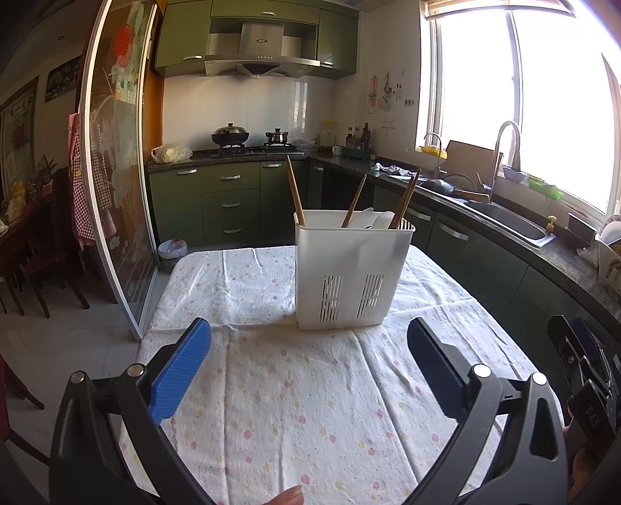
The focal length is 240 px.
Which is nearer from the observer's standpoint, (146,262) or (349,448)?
(349,448)

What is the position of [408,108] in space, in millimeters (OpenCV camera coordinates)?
(737, -1080, 1419)

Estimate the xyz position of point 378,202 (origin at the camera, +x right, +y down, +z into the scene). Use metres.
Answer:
(0.341, -0.255, 1.114)

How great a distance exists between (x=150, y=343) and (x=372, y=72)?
2.320 meters

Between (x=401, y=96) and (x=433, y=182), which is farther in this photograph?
(x=401, y=96)

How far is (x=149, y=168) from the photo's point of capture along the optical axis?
138.5cm

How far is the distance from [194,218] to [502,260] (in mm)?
1910

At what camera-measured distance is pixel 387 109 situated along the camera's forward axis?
1.604 metres

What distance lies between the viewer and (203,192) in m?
1.653

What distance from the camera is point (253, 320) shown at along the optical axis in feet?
1.113

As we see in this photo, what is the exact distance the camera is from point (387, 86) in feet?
4.976

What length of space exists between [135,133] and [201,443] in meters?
1.738

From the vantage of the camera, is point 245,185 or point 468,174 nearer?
point 468,174

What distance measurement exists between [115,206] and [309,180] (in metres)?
1.438

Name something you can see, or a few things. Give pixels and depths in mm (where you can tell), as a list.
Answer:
- glass sliding door [116, 186]
- white slotted utensil holder [352, 272]: 285 mm
- floral tablecloth [310, 408]: 223 mm

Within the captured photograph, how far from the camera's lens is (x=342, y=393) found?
24.2 cm

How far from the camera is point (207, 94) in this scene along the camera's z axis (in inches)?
66.86

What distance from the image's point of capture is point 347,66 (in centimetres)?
167.7
